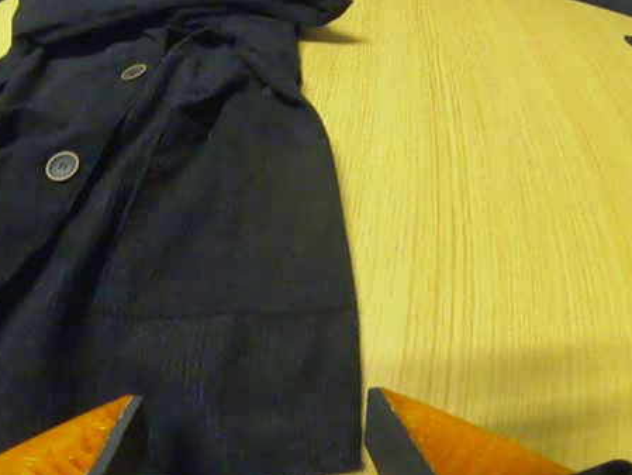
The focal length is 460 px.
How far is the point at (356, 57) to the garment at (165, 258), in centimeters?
24.5 cm.
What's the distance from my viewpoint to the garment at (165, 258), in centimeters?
20.2 cm.
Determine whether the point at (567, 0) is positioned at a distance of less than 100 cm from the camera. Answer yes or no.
Yes.
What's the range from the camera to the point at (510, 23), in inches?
16.8 in.
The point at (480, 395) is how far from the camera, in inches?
6.5 in.
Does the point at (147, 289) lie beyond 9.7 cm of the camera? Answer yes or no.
Yes.
